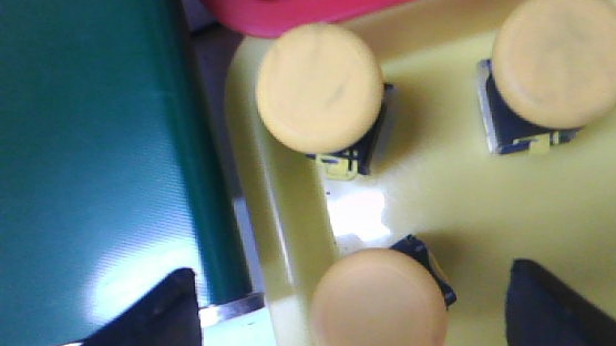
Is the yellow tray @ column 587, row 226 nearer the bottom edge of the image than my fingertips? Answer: No
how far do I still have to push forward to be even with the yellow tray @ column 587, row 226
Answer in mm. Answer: Approximately 94 mm
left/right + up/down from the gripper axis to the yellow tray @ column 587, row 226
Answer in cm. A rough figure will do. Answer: 9 cm right, 3 cm down
